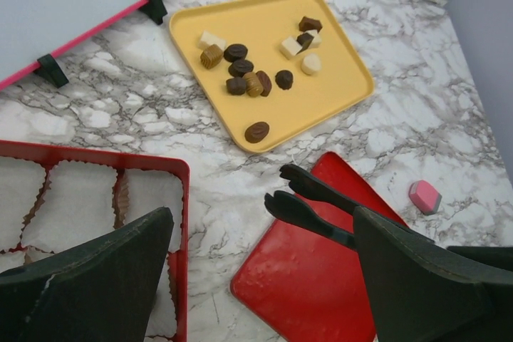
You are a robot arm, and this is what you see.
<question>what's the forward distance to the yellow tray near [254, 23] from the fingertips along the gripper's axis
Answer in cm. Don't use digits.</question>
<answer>Forty centimetres.</answer>
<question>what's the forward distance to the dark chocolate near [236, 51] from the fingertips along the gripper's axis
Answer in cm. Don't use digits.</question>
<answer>Thirty-two centimetres.</answer>
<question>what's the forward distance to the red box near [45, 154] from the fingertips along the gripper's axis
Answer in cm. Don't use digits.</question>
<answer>Eleven centimetres.</answer>
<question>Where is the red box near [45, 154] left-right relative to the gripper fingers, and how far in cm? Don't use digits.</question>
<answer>Left: nineteen centimetres.</answer>
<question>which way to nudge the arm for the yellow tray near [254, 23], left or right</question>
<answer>Left.</answer>
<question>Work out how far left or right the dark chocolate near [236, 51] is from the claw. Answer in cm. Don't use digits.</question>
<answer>Left: four centimetres.</answer>
